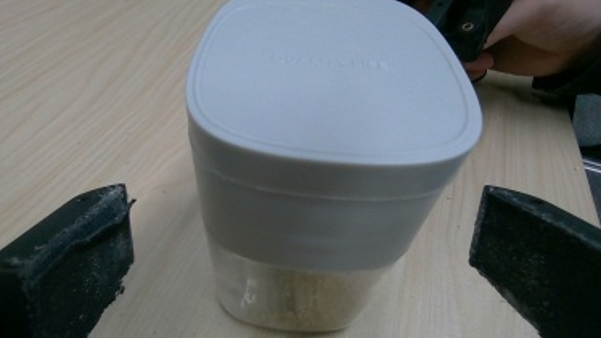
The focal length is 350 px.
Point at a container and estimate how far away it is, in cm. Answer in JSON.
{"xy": [309, 197], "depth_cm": 8.1}
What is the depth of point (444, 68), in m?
0.099
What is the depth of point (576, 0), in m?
0.208
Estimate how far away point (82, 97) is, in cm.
26.3
